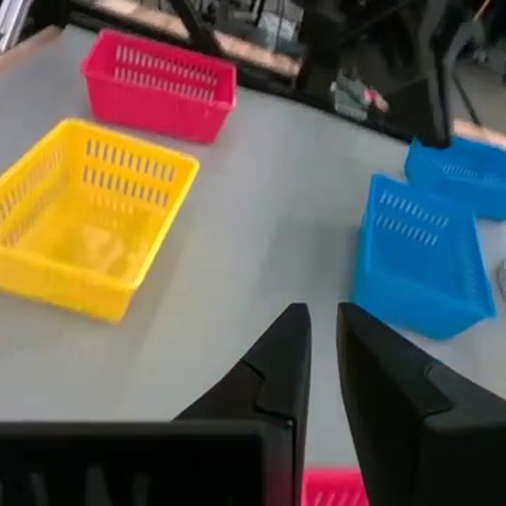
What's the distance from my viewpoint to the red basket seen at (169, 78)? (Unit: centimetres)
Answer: approximately 53.9 cm
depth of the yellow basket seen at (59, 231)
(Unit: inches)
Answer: approximately 13.8 in
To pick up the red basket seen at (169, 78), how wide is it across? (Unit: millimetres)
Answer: approximately 147 mm
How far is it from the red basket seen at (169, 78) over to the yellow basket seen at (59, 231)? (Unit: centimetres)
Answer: approximately 26.9 cm
